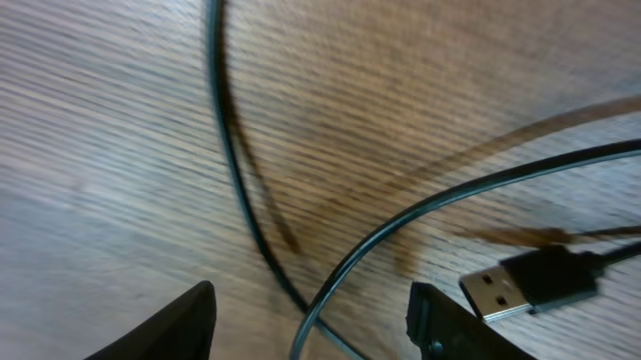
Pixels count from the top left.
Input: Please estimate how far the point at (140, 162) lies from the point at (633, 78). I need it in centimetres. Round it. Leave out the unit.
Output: 13
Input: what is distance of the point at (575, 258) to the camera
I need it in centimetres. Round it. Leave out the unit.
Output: 8
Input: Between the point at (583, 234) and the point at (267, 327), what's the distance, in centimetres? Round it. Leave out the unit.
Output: 11
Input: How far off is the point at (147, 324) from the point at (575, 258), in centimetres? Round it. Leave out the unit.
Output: 10
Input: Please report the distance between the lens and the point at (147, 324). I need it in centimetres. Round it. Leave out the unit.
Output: 7
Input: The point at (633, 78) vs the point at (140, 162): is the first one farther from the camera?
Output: no
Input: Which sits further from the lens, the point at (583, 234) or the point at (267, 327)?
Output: point at (267, 327)
